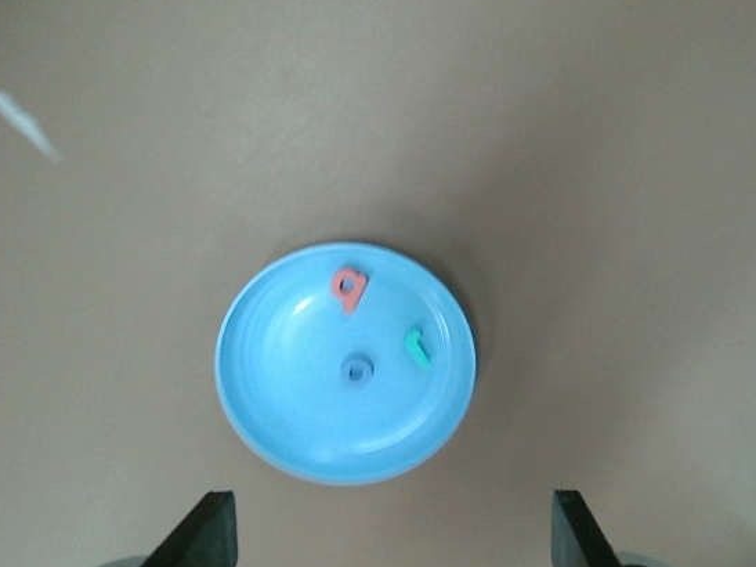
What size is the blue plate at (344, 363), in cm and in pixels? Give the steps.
Physical size ≈ 19.7 cm
Edge pixels: (216, 364), (474, 364)
Apparent size = 474 − 216 = 258 px
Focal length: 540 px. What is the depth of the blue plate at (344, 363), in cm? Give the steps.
Distance from the camera = focal length × physical size ÷ apparent size = 540 × 19.7 ÷ 258 = 41.2 cm
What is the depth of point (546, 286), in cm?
43.5
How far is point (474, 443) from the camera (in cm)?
46.4
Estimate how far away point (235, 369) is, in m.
0.413
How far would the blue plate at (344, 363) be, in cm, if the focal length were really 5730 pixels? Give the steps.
Distance from the camera = focal length × physical size ÷ apparent size = 5730 × 19.7 ÷ 258 = 437.5 cm
